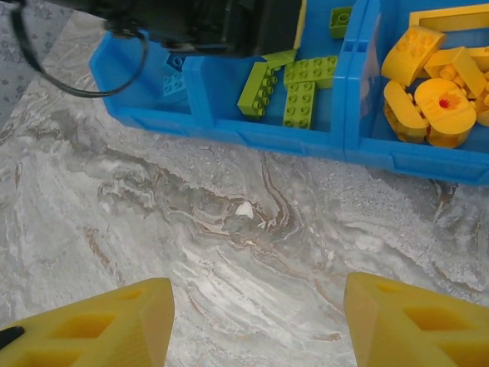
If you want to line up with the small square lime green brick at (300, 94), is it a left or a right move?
Should be right.
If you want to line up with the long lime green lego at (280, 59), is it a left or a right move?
Should be right.
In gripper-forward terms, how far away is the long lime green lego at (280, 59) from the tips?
Around 12.8 inches to go.
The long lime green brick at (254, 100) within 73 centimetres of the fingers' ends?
Yep.
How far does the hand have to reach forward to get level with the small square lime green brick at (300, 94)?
About 11.9 inches, forward only.
